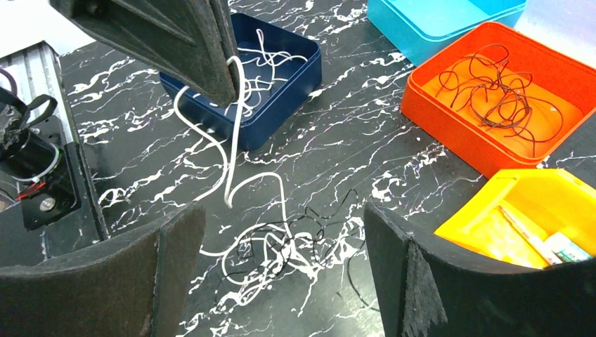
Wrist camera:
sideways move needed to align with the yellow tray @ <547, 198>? right 26.8cm
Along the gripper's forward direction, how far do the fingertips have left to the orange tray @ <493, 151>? roughly 15.4cm
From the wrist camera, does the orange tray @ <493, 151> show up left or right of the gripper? right
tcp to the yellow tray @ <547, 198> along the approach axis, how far roughly 9.5cm
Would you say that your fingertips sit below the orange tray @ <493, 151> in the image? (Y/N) Y
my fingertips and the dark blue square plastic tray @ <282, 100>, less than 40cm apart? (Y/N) Y
